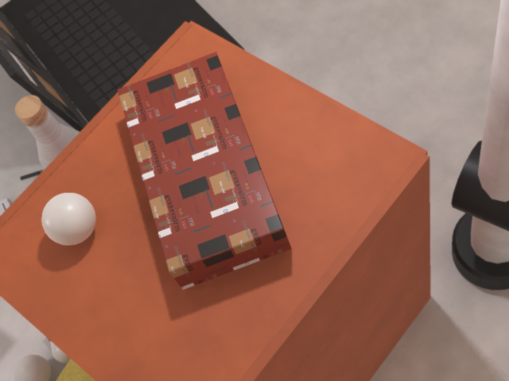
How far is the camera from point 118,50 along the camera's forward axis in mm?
1163

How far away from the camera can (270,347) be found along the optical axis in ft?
1.903

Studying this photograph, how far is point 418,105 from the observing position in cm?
103.2

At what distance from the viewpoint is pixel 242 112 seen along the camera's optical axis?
684mm

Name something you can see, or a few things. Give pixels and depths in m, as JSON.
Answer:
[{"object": "box", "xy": [200, 172], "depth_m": 0.618}]

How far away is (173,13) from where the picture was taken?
117.6 centimetres

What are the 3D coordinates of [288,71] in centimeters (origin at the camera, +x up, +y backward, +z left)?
(16.6, -109.9, -4.7)

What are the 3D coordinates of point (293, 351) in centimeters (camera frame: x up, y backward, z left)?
(-12.4, -60.9, -3.0)

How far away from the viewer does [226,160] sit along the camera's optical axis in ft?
2.029

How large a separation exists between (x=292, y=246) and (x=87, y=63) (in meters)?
0.652

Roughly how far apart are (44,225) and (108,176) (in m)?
0.077

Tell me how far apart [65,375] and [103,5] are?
22.70 inches

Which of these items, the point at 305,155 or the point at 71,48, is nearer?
the point at 305,155

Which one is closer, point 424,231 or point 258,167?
point 258,167

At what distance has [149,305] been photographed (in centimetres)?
61.5

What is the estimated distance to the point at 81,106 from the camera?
112.6cm

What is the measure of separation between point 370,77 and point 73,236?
566 mm

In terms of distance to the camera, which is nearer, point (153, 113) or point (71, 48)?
point (153, 113)
